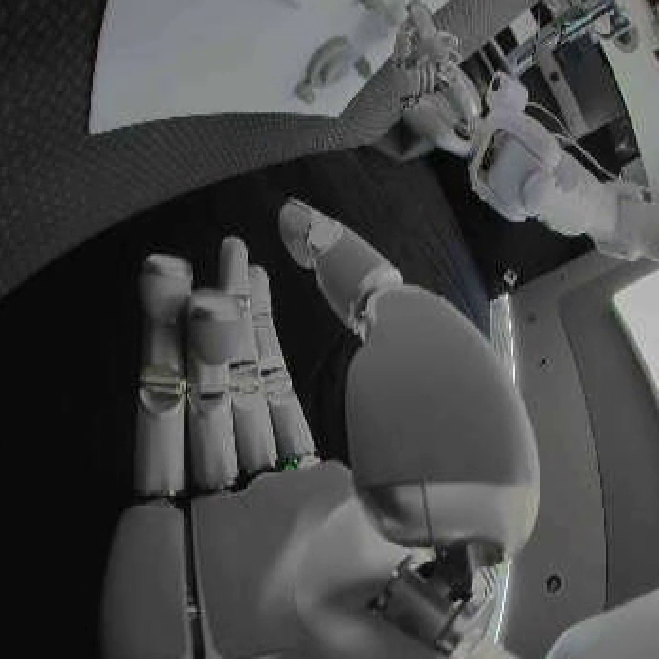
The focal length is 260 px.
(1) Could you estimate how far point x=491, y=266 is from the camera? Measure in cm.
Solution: around 242.5 cm
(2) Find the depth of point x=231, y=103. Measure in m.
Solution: around 0.193 m
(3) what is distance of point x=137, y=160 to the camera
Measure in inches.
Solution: around 6.4 in
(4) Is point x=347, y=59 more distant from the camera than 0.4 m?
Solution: no
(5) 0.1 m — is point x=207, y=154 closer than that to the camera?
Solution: no
